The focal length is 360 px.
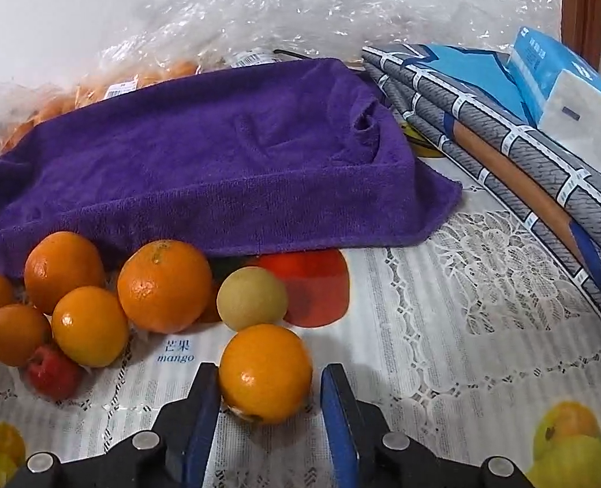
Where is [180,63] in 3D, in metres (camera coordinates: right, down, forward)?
(-0.131, -0.213, 0.356)

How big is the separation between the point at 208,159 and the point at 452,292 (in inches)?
7.07

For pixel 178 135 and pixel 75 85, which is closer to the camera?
pixel 178 135

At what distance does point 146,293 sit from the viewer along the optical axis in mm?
129

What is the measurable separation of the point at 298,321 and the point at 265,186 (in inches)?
2.39

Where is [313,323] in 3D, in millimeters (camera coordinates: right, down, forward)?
(6, 33, 144)

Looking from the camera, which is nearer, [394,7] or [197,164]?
[197,164]

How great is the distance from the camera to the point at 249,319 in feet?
0.432

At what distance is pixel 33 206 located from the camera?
230mm

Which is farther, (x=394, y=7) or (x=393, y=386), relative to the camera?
(x=394, y=7)

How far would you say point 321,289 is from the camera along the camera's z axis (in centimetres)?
15.7

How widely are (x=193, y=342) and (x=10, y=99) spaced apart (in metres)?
0.420

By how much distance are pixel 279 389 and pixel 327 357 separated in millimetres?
37

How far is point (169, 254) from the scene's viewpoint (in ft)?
0.451

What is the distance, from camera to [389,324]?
141 mm

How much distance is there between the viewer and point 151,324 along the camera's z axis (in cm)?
13.1

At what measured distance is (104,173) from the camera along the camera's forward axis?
250 mm
